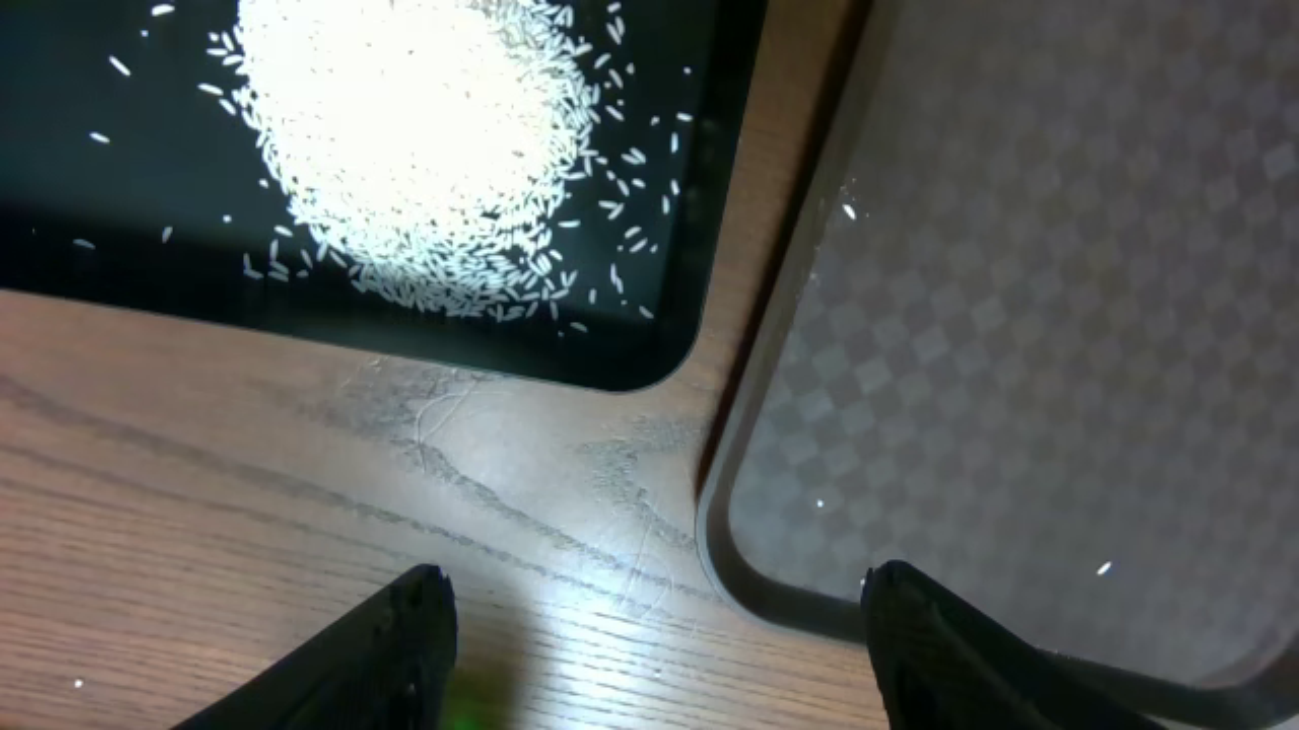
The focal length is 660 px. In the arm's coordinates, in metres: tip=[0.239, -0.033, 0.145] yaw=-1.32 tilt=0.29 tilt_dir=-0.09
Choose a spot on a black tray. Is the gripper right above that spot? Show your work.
Black tray: pixel (102, 193)
Going straight down, the gripper lands at: (612, 396)
Offset right in the image: about -0.171 m
Offset up in the image: about 0.067 m
Image right, in the arm's axes = (cos(yaw), sin(yaw)) = (cos(-1.32), sin(-1.32)) = (0.248, -0.969)
Image up, in the arm's axes = (-sin(yaw), cos(yaw)) = (0.969, 0.248)
Move = offset right * image right + offset up * image up = -0.171 * (0.248, -0.969) + 0.067 * (0.969, 0.248) = (0.023, 0.182) m
New position = tip + move = (0.239, -0.033) + (0.023, 0.182) = (0.262, 0.149) m
Length of the move = sqrt(0.023^2 + 0.182^2) = 0.183 m
Lined up (within 0.02 m)? 0.183 >= 0.02, so no
